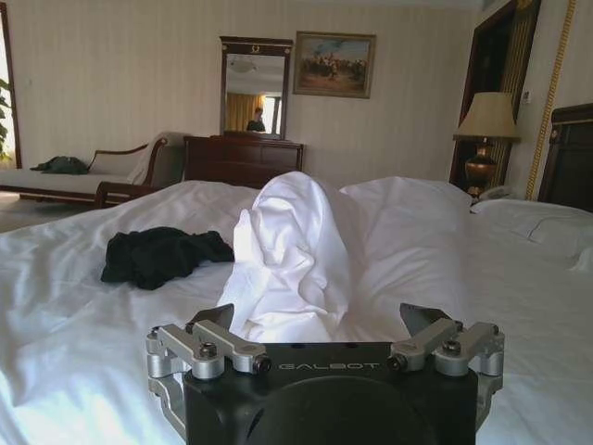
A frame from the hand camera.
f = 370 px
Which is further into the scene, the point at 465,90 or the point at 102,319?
The point at 465,90.
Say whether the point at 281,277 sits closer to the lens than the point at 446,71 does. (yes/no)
Yes.
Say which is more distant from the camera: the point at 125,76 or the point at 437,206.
The point at 125,76.
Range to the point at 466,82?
3.64 m.
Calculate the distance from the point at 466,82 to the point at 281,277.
3.97 m.
